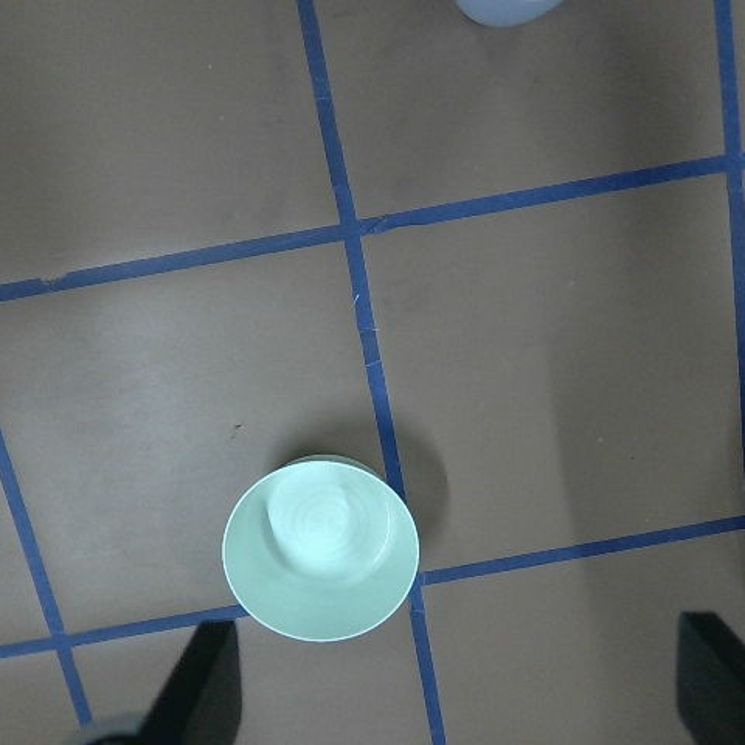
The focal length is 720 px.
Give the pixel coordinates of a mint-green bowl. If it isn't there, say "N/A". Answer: (320, 545)
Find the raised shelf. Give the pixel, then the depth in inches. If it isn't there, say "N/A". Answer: N/A
